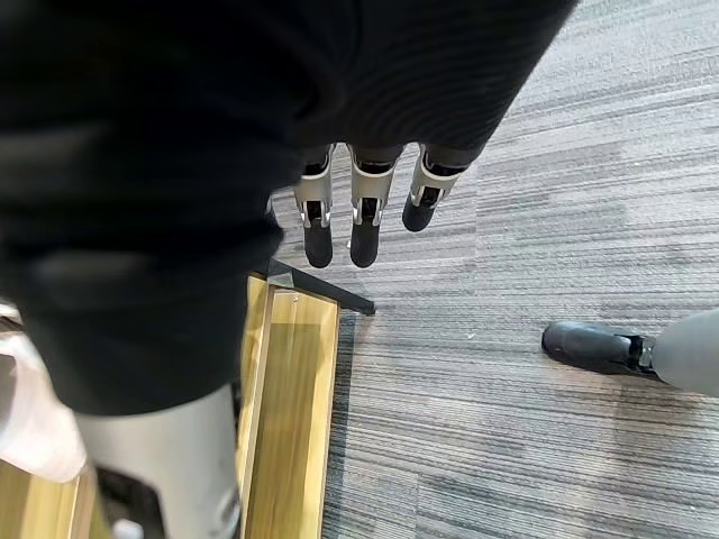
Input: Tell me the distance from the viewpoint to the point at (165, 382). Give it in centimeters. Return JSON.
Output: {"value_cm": 5.1}
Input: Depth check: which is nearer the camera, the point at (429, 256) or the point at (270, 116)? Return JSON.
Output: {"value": "point at (270, 116)"}
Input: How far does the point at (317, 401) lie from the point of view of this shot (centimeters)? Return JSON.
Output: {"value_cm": 56.4}
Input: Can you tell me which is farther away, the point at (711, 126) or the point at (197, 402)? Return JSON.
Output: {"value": "point at (711, 126)"}
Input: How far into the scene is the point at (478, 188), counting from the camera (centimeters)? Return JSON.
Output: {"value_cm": 61.4}
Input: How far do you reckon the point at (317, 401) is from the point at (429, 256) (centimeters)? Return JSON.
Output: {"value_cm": 32.7}
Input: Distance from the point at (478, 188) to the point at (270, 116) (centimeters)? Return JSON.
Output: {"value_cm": 63.4}
